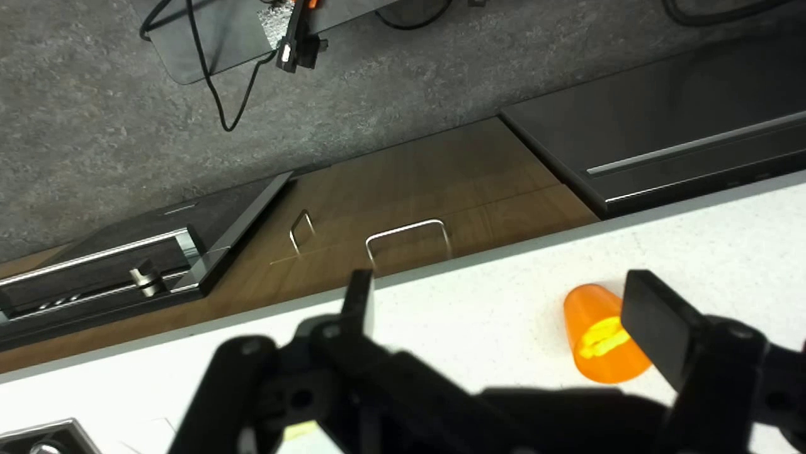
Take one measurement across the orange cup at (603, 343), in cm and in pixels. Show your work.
Actual span ≈ 9.7 cm
Edge pixels: (577, 287), (621, 381)
Span in the image = √((621 - 577)² + (381 - 287)²) = 104 px
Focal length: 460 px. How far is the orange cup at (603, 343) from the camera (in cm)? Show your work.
Distance from the camera = focal length × actual span / span in the image = 460 × 9.7 / 104 = 42.9 cm
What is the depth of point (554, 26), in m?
1.187
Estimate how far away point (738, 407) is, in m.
0.083
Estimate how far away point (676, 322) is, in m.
0.128
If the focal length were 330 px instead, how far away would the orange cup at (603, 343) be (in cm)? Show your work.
Distance from the camera = focal length × actual span / span in the image = 330 × 9.7 / 104 = 30.8 cm
